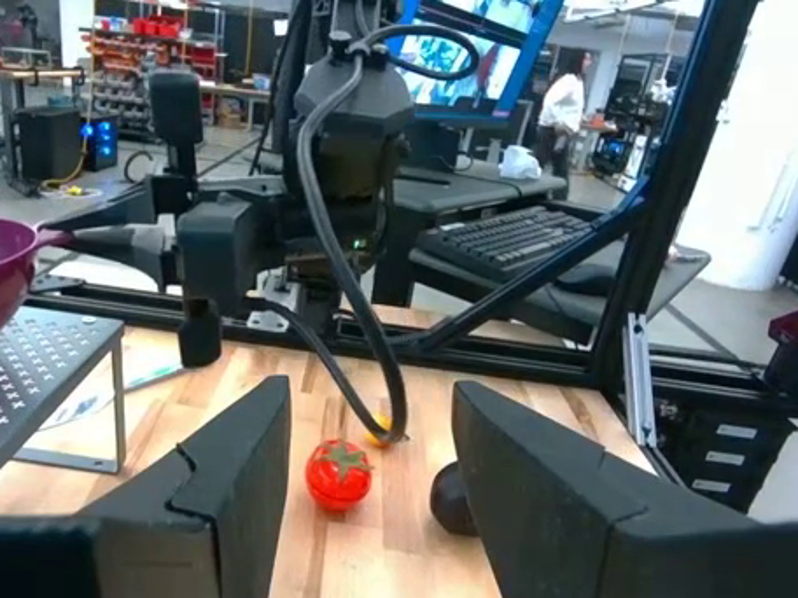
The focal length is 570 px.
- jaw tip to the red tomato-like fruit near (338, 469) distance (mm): 347
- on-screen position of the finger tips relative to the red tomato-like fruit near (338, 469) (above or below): above
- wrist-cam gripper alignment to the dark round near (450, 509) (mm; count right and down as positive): 88, 242
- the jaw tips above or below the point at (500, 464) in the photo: above
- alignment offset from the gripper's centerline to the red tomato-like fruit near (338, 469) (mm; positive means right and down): 2, 216
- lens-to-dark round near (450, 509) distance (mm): 434
